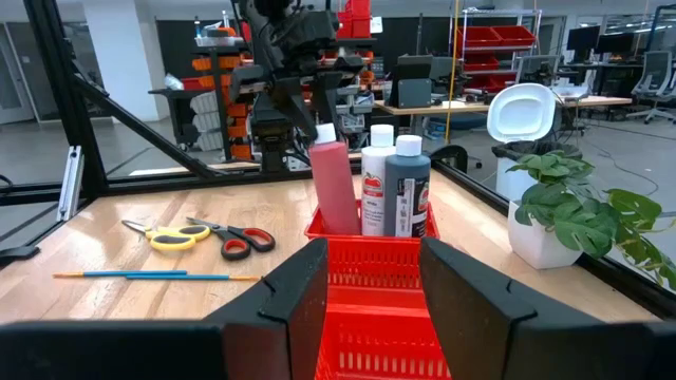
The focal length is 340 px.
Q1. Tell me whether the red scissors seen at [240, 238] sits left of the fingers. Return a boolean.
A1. true

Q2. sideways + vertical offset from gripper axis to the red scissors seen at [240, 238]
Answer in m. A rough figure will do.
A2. left: 0.15; down: 0.18

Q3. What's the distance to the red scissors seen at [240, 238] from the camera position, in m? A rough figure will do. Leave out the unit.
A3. 0.49

